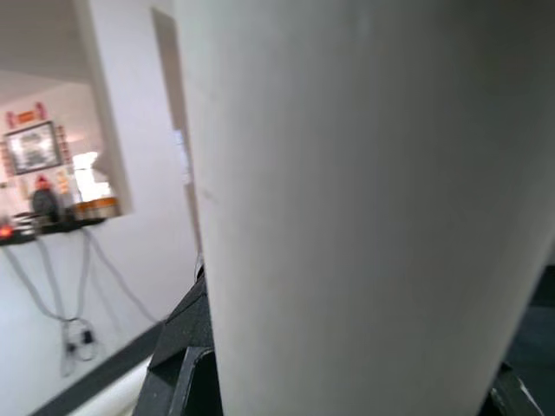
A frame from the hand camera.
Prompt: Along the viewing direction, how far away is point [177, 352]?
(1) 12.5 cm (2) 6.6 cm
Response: (2)

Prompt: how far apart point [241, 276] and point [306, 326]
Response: 1.3 cm.

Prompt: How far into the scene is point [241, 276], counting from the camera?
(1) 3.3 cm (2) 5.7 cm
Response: (2)

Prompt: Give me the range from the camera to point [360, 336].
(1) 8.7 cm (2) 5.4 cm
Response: (2)

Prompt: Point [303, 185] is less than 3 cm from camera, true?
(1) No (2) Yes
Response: (1)

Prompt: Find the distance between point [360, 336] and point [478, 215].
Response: 2.5 cm.

